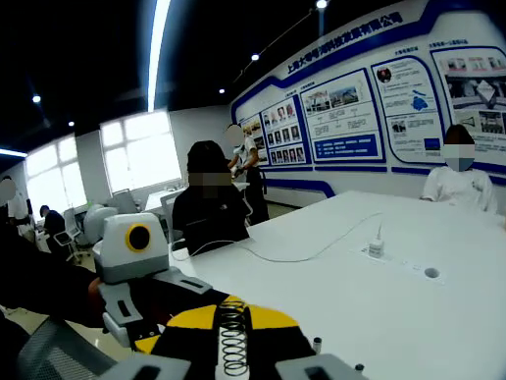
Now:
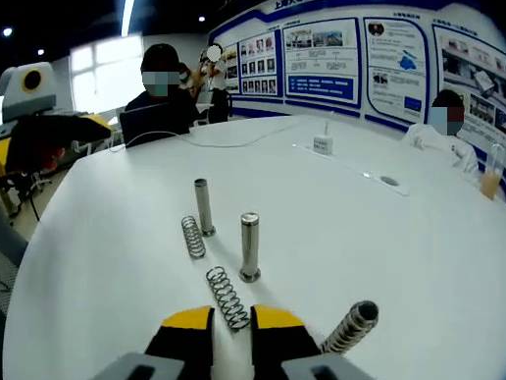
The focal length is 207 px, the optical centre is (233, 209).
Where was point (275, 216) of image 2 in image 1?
[356, 340]
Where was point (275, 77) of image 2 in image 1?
[301, 144]
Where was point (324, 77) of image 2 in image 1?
[347, 137]
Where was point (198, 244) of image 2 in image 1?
hidden
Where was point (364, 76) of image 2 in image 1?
[383, 128]
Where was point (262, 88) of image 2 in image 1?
[290, 157]
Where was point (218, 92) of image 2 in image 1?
[251, 170]
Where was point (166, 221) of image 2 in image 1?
hidden
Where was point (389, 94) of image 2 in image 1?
[410, 141]
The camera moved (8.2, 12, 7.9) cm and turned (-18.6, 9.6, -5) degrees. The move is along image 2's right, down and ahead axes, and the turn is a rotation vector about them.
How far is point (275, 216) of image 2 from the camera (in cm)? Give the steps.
Same point in image 1: (356, 340)
Lens distortion: too large to triangulate
Depth by eye: about 22.8 cm
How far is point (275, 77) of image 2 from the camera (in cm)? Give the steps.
Same point in image 1: (301, 144)
Lens distortion: too large to triangulate
Depth by eye: about 255.8 cm
